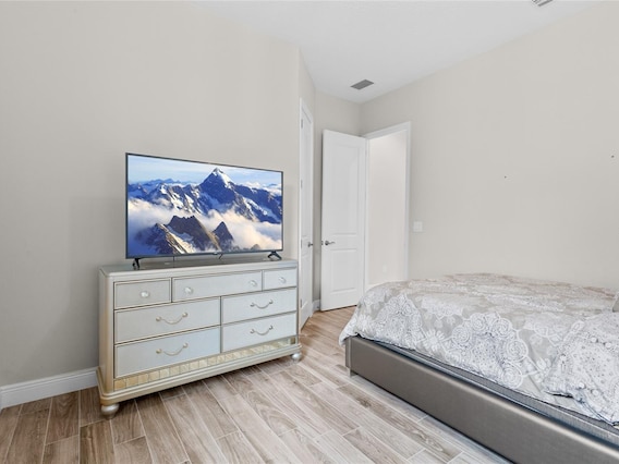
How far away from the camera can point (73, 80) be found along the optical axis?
2.16m

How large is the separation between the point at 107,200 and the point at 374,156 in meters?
4.29

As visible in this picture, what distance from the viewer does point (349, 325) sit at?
233 cm

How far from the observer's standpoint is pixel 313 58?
3408 mm

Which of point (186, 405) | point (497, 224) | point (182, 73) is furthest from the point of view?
point (497, 224)

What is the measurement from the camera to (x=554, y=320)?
146cm

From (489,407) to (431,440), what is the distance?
0.37 m

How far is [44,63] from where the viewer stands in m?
2.09

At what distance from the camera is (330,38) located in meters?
3.04

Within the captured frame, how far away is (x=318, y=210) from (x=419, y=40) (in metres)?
2.12

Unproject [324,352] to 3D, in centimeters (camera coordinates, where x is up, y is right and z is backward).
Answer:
(-106, 13, -286)

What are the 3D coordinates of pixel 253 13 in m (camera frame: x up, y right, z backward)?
(1.81, -0.46, -2.69)

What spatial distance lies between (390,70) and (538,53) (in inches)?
54.5

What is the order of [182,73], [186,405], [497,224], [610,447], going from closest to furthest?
[610,447] < [186,405] < [182,73] < [497,224]

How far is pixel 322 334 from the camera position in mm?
3301

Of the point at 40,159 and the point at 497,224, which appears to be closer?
the point at 40,159

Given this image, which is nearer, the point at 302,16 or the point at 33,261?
the point at 33,261

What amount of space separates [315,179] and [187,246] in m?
2.26

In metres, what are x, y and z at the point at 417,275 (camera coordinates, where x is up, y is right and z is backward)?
(-0.52, 1.30, -3.89)

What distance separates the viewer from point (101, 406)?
1907mm

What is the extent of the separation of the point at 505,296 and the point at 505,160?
5.82 feet

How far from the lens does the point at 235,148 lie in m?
2.86

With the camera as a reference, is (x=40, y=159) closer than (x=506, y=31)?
Yes
